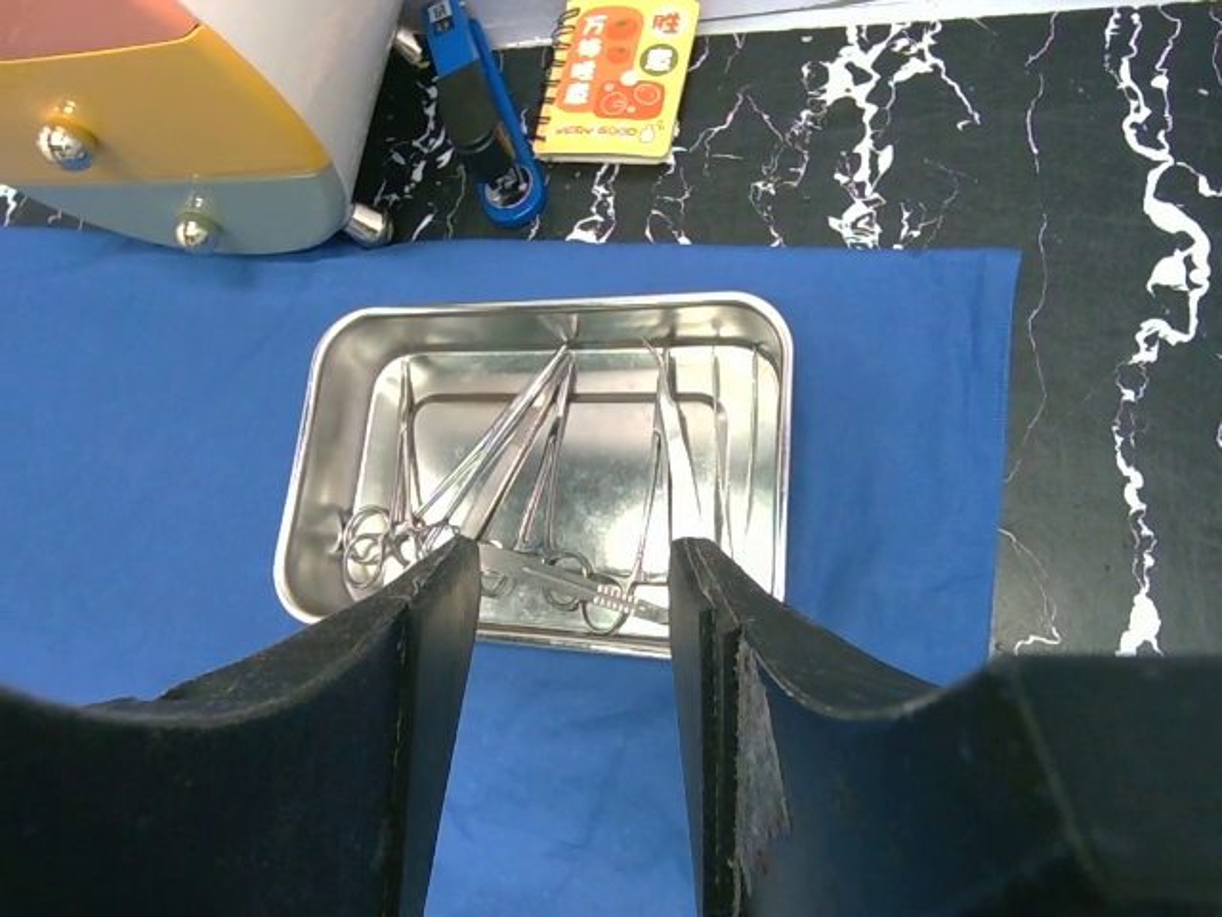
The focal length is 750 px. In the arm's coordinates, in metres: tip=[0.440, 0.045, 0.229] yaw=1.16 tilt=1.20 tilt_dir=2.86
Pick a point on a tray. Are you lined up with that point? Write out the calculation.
Tray: at (472, 354)
Where the gripper would land if lowered vertically: (718, 631)
Gap right in the picture ≈ -0.126 m
Gap up in the picture ≈ 0.150 m
Picture right, in the arm's axes = (cos(yaw), sin(yaw)) = (cos(1.16), sin(1.16)) = (0.399, 0.917)
Picture up, in the arm's axes = (-sin(yaw), cos(yaw)) = (-0.917, 0.399)
Move = gap right × picture right + gap up × picture up = -0.126 × (0.399, 0.917) + 0.150 × (-0.917, 0.399) = (-0.188, -0.056) m
Goal = tip + move = (0.440, 0.045) + (-0.188, -0.056) = (0.252, -0.011) m
Distance to move = √((-0.188)² + (-0.056)²) = 0.196 m
Lined up (within 0.02 m)? 0.196 ≥ 0.02, so no
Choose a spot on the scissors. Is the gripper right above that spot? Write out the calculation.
Scissors: at (405, 535)
Where the gripper would land if lowered vertically: (718, 631)
Gap right in the picture ≈ -0.160 m
Gap up in the picture ≈ 0.052 m
Picture right, in the arm's axes = (cos(yaw), sin(yaw)) = (cos(1.16), sin(1.16)) = (0.399, 0.917)
Picture up, in the arm's axes = (-sin(yaw), cos(yaw)) = (-0.917, 0.399)
Move = gap right × picture right + gap up × picture up = -0.160 × (0.399, 0.917) + 0.052 × (-0.917, 0.399) = (-0.112, -0.126) m
Goal = tip + move = (0.440, 0.045) + (-0.112, -0.126) = (0.328, -0.081) m
Distance to move = √((-0.112)² + (-0.126)²) = 0.169 m
Lined up (within 0.02 m)? 0.169 ≥ 0.02, so no
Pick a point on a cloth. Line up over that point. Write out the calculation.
Cloth: at (155, 363)
Where the gripper would land if lowered vertically: (718, 631)
Gap right in the picture ≈ -0.345 m
Gap up in the picture ≈ 0.171 m
Picture right, in the arm's axes = (cos(yaw), sin(yaw)) = (cos(1.16), sin(1.16)) = (0.399, 0.917)
Picture up, in the arm's axes = (-sin(yaw), cos(yaw)) = (-0.917, 0.399)
Move = gap right × picture right + gap up × picture up = -0.345 × (0.399, 0.917) + 0.171 × (-0.917, 0.399) = (-0.294, -0.248) m
Goal = tip + move = (0.440, 0.045) + (-0.294, -0.248) = (0.146, -0.203) m
Distance to move = √((-0.294)² + (-0.248)²) = 0.385 m
Lined up before moving (within 0.02 m)? 0.385 ≥ 0.02, so no
